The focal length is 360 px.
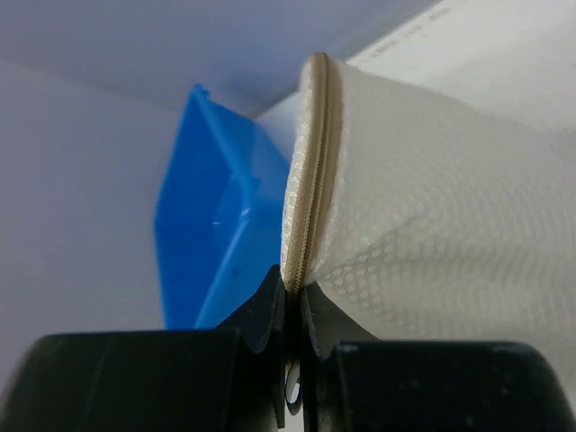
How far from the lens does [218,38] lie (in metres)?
0.490

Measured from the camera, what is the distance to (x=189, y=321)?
543mm

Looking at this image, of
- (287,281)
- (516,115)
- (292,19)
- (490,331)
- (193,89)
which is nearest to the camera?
(287,281)

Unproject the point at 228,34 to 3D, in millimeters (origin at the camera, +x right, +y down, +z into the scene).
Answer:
(-92, -256, 480)

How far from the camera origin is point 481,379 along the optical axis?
3.1 centimetres

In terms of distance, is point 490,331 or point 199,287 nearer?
point 490,331

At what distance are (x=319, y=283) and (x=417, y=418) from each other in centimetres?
9.4

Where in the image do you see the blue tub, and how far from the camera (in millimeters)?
[202,244], 711 millimeters

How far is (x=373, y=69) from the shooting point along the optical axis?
1.346ft

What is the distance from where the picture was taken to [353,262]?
0.134m

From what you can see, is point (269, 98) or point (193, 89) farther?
point (269, 98)

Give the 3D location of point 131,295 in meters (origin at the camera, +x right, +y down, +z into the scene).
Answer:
(-0.341, 0.154, 0.735)

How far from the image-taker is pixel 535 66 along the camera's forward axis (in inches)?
9.96

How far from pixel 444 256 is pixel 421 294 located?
0.021 m

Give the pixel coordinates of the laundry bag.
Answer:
(432, 207)

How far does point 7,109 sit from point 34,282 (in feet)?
1.045

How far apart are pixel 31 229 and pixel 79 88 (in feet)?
0.954

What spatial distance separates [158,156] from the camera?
77.7 centimetres

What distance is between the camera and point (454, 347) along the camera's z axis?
33 mm
